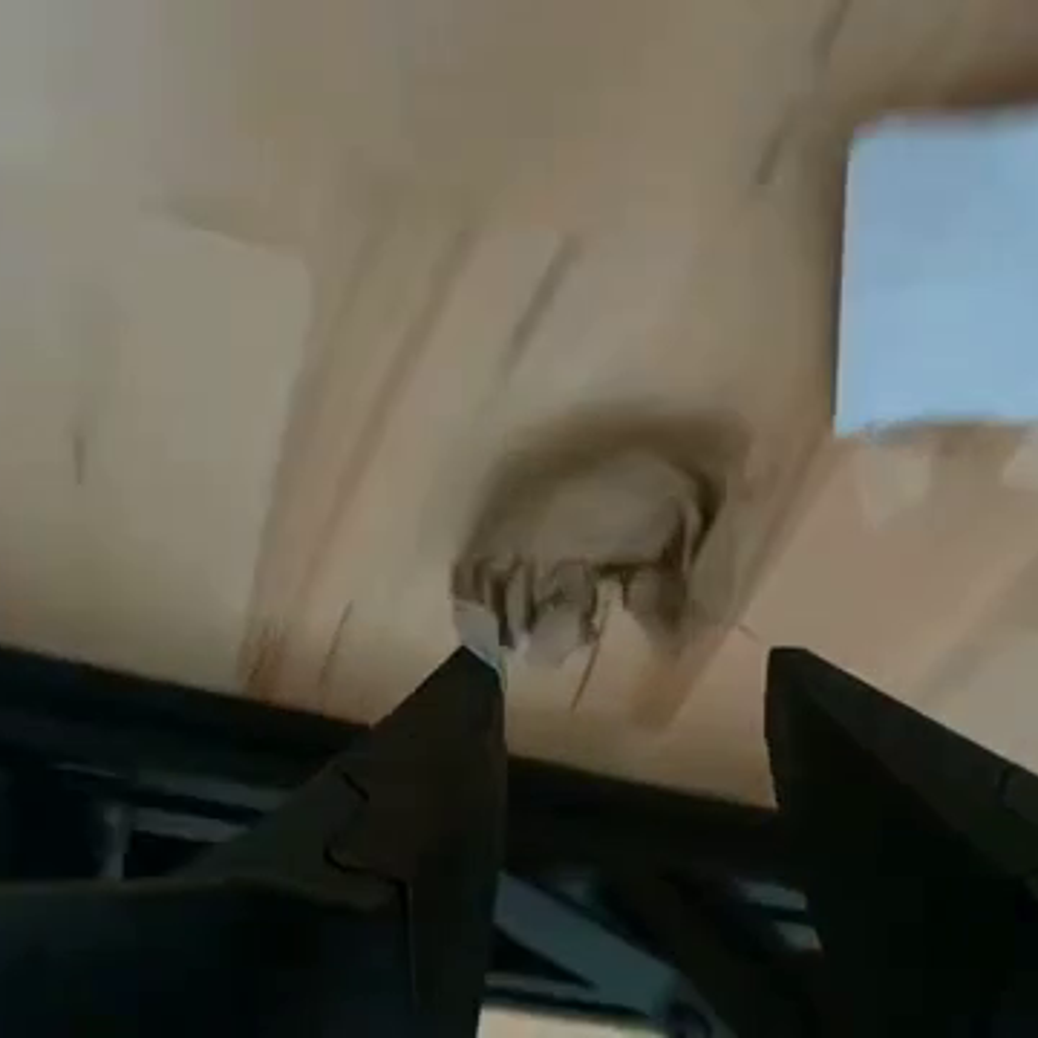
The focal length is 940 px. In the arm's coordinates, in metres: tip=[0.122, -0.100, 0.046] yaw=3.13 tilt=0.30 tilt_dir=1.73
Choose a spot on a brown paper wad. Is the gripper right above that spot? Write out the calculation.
Brown paper wad: at (598, 543)
Where the gripper would land: (607, 452)
Error right in the image ≈ -0.001 m
Error up in the image ≈ -0.017 m
Image right, in the arm's axes = (cos(yaw), sin(yaw)) = (cos(3.13), sin(3.13)) = (-1.000, 0.012)
Image up, in the arm's axes = (-sin(yaw), cos(yaw)) = (-0.012, -1.000)
Move = error right × image right + error up × image up = -0.001 × (-1.000, 0.012) + (-0.017) × (-0.012, -1.000) = (0.001, 0.017) m
New position = tip + move = (0.122, -0.100) + (0.001, 0.017) = (0.123, -0.083) m
Length of the move = √(0.001² + 0.017²) = 0.017 m
Lined up (within 0.02 m)? 0.017 < 0.02, so yes
